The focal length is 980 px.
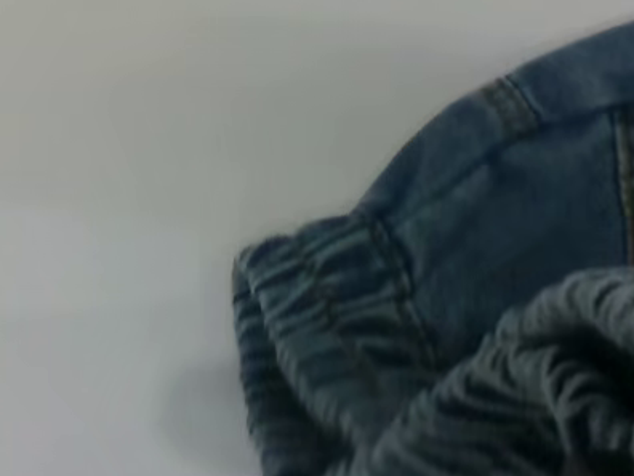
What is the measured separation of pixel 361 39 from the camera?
1.051 feet

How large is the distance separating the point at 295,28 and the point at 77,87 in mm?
72

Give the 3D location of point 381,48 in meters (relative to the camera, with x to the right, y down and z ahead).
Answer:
(0.021, -0.060, 0.320)

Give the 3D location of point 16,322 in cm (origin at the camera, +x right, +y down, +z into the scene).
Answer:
(-9.2, 2.6, 29.8)

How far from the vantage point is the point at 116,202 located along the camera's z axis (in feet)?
0.997

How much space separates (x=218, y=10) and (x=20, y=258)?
101mm

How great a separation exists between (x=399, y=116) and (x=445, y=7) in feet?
0.130

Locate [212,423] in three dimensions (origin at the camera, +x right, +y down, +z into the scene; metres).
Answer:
(-0.032, 0.056, 0.293)

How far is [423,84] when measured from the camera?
31.8 centimetres

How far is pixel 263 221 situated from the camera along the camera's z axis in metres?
0.305

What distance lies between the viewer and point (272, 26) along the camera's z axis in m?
0.320

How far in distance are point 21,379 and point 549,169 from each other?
16.8cm

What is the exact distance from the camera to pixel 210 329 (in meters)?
0.299

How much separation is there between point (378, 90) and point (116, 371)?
121 mm

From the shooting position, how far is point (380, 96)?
12.45 inches

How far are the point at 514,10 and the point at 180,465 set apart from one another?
17.9 cm

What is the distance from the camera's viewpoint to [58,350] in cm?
29.7

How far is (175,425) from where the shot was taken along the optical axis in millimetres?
292
